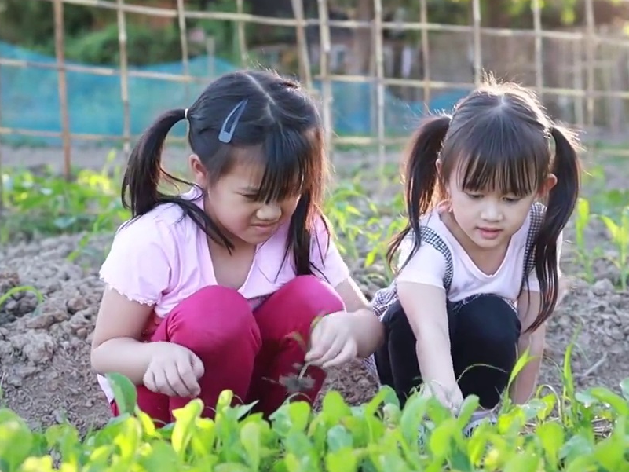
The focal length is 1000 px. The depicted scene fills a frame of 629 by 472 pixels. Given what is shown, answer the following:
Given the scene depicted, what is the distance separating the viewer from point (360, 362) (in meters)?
2.68

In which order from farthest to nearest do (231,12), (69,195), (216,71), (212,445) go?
(231,12) → (216,71) → (69,195) → (212,445)

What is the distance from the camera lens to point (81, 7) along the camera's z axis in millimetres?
18820

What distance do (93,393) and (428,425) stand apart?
120 centimetres

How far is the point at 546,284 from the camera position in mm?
2267

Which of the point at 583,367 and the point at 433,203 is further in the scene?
the point at 583,367

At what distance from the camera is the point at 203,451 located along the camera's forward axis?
1.53m

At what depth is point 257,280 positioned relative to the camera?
2246mm

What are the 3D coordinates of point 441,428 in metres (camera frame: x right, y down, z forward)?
(0.19, 0.28, 1.46)

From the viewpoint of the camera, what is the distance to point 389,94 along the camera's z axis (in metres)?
15.5

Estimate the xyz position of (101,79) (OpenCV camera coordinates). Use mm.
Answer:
(-2965, -2179, 14040)

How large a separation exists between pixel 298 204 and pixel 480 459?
2.59 feet

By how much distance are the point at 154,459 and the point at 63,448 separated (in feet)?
0.94

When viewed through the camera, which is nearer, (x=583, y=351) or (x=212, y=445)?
(x=212, y=445)

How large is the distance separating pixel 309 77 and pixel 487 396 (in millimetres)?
3449

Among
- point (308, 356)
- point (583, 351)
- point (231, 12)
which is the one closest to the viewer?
point (308, 356)

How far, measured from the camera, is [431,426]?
1619mm

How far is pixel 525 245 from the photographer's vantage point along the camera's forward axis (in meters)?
2.31

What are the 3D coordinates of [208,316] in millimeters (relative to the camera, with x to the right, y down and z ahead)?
(-212, 160, 2008)

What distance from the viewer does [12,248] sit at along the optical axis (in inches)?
164

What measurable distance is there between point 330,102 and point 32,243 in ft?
7.05

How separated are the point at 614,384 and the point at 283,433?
143 cm

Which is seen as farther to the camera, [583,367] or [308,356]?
[583,367]
